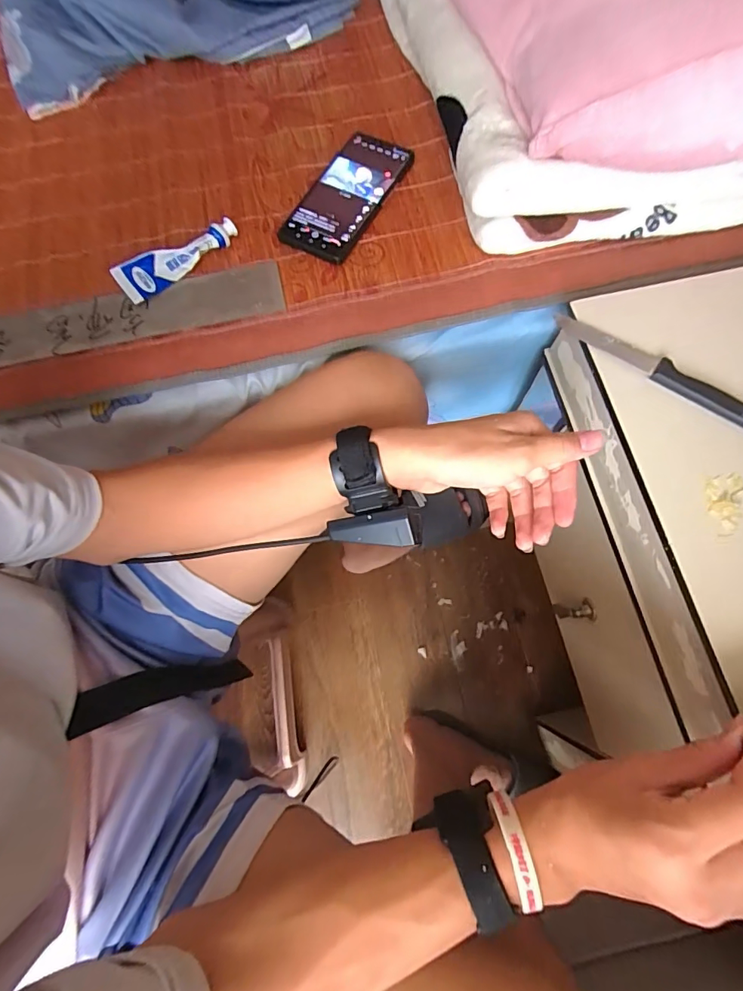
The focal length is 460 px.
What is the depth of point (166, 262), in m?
0.44
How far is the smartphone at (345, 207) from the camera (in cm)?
47.1
